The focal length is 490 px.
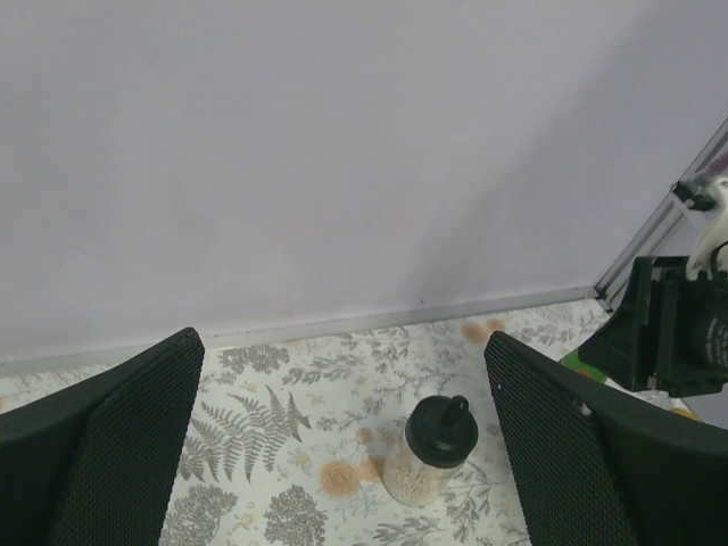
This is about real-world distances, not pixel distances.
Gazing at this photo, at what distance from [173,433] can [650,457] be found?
10.3 centimetres

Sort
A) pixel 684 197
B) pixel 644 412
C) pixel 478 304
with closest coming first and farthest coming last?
pixel 644 412 < pixel 684 197 < pixel 478 304

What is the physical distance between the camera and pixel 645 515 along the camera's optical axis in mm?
72

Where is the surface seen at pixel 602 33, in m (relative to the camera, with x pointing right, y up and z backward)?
(0.232, 0.233, -0.479)

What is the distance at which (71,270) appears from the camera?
0.457 meters

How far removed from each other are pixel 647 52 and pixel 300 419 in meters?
0.536

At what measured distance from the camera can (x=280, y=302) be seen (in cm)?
59.5

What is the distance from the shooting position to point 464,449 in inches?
16.86

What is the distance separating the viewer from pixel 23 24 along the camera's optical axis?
1.027 ft

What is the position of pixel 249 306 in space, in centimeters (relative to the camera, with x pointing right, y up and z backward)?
(-13.7, -4.0, -58.3)

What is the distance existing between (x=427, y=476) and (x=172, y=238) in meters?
0.330

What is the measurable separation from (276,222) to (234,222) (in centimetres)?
4.3

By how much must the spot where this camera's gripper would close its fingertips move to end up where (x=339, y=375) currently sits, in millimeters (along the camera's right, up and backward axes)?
(-24, -103, -435)

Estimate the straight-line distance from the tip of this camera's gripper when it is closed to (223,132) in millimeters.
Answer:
321

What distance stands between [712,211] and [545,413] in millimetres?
307

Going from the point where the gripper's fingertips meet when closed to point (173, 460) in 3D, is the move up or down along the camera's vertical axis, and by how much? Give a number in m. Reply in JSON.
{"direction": "down", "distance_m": 0.027}

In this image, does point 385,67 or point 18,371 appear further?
point 18,371

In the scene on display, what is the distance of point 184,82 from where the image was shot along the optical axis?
0.375m

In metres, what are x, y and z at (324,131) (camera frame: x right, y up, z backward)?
(-0.036, 0.129, -0.448)

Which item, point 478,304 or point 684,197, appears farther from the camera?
point 478,304

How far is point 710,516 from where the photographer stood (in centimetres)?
6.0

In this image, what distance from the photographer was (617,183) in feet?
2.174

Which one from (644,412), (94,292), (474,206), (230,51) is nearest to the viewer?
(644,412)

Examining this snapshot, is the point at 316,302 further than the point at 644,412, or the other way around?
the point at 316,302

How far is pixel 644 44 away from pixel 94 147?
53.5 cm

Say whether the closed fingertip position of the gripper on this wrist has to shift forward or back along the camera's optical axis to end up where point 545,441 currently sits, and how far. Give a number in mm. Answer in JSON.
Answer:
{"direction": "back", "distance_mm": 42}

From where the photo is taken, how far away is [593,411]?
8.8cm
